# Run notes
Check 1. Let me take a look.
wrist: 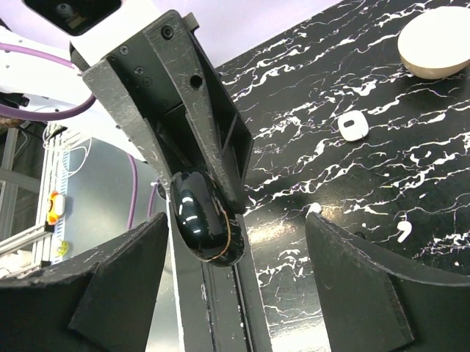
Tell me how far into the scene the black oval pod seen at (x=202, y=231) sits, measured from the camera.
Roughly 13.0 centimeters.
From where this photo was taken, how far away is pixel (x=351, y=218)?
Roughly 46.6 centimeters.
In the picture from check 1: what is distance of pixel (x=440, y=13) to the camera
Roughly 45.4 centimeters.
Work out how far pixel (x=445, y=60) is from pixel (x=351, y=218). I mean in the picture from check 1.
Roughly 27.3 centimeters.
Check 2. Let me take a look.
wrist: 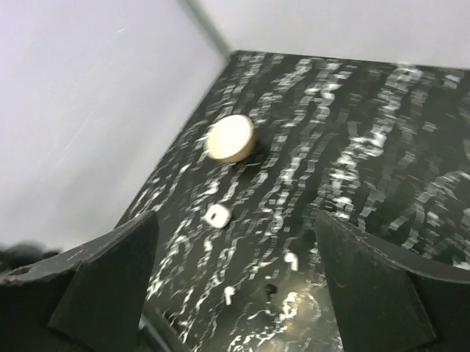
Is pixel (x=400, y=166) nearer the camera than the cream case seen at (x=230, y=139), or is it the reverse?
Pixel (x=400, y=166).
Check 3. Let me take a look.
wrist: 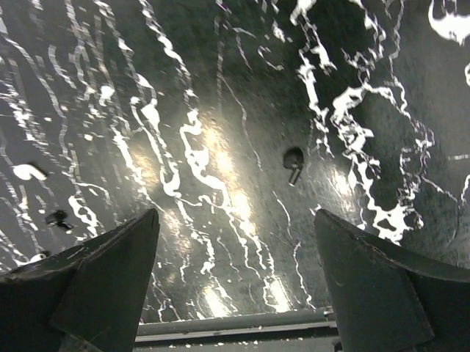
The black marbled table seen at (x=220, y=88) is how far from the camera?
Roughly 24.7 centimeters.
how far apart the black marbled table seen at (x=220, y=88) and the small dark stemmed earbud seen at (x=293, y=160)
Roughly 9.0 centimeters.
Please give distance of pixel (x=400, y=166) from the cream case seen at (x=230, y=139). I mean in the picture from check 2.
Roughly 35.1 centimeters.
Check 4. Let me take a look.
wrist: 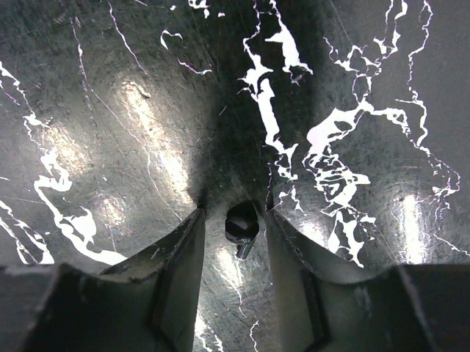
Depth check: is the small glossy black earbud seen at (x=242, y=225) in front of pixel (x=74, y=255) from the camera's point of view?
Yes.
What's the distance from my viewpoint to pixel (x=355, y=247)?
Roughly 16.3 centimeters.
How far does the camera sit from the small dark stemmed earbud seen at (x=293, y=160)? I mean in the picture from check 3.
Roughly 25.6 centimeters.
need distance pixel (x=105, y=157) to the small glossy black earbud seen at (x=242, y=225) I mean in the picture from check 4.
Roughly 7.4 centimeters.
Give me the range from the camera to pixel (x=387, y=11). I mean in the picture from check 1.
Roughly 56.6 centimeters.
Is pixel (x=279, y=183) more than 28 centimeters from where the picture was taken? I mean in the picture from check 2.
Yes.
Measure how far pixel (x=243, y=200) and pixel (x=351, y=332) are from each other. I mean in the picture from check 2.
Roughly 53.1 centimeters.
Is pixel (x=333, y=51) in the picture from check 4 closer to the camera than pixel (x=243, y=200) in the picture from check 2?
Yes.
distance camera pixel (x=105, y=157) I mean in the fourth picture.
Roughly 13.6 centimeters.
